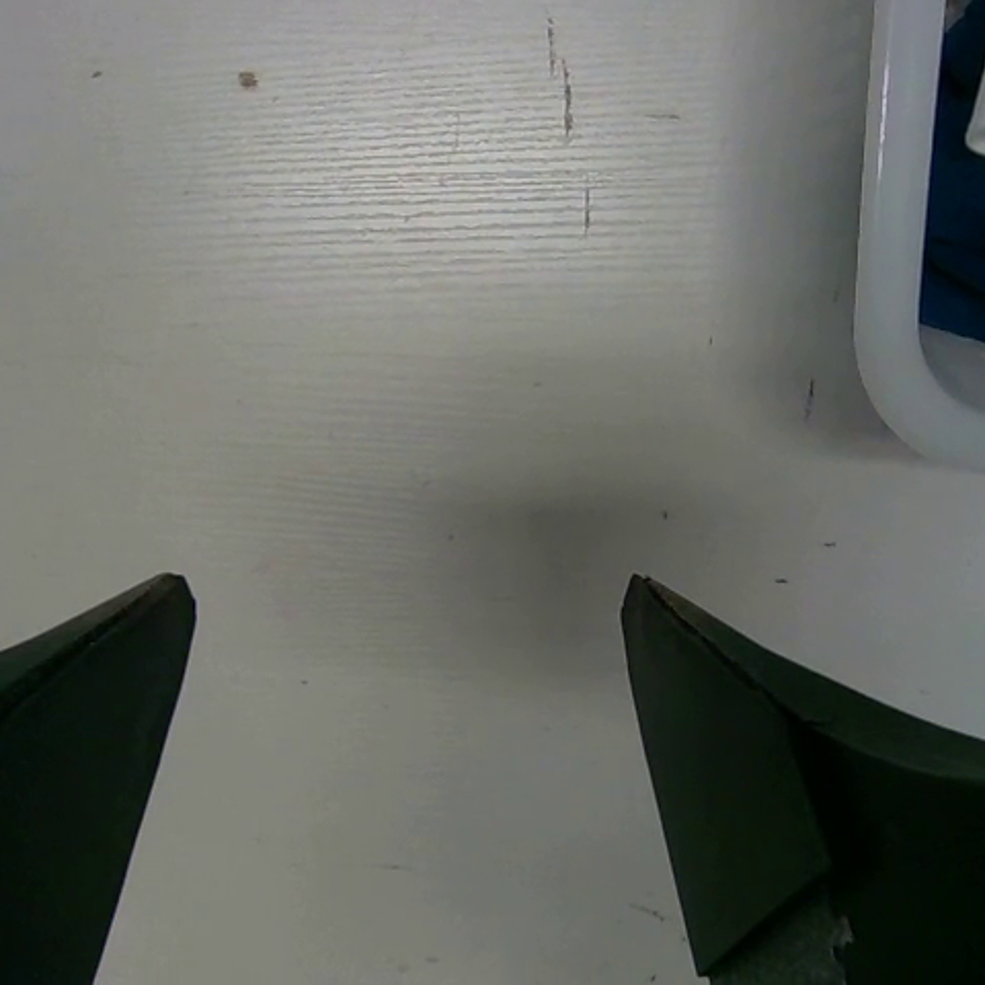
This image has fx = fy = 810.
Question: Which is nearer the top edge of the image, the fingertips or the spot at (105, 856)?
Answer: the fingertips

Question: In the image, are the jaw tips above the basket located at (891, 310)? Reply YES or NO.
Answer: NO

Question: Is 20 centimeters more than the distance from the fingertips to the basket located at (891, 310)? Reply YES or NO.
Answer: YES

